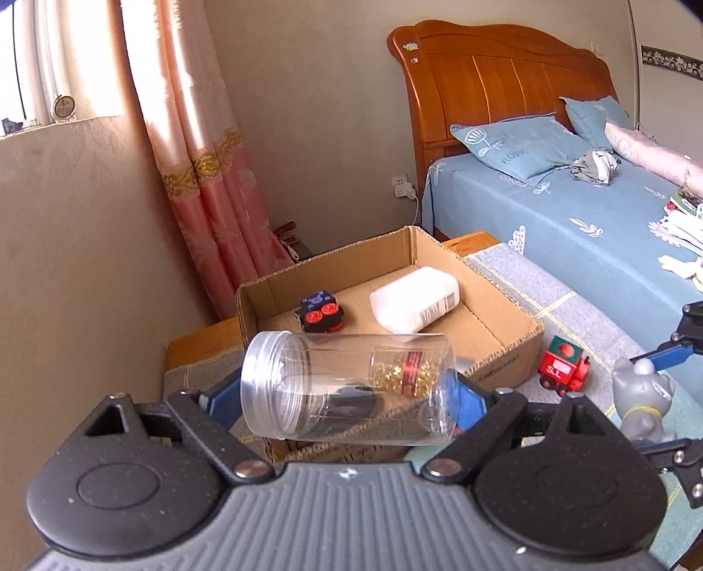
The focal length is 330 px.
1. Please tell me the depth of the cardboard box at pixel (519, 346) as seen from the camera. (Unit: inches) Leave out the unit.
9.7
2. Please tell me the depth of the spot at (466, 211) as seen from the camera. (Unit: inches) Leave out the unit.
43.8
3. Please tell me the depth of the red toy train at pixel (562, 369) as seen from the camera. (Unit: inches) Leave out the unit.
10.2
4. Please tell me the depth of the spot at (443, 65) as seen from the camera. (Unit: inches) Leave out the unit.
43.2
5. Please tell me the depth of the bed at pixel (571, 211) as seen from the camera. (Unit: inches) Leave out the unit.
30.6
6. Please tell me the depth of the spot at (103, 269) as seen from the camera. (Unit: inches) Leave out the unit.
12.4
